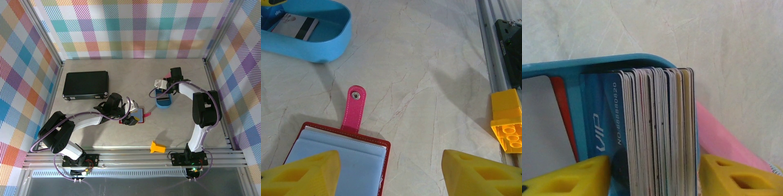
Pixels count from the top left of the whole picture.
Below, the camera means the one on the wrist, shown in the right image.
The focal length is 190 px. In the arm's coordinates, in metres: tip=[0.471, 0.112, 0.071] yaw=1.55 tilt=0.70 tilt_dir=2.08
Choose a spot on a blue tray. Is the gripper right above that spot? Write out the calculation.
Blue tray: pixel (572, 67)
Where the gripper would land: (655, 166)
Offset right in the image ≈ -0.024 m
Offset up in the image ≈ 0.049 m
Image right, in the arm's axes = (cos(yaw), sin(yaw)) = (cos(1.55), sin(1.55)) = (0.021, 1.000)
Image up, in the arm's axes = (-sin(yaw), cos(yaw)) = (-1.000, 0.021)
Move = offset right × image right + offset up × image up = -0.024 × (0.021, 1.000) + 0.049 × (-1.000, 0.021) = (-0.050, -0.023) m
Target = tip + move = (0.471, 0.112) + (-0.050, -0.023) = (0.421, 0.089) m
Length of the move = √((-0.050)² + (-0.023)²) = 0.055 m
Lined up (within 0.02 m)? 0.055 ≥ 0.02, so no
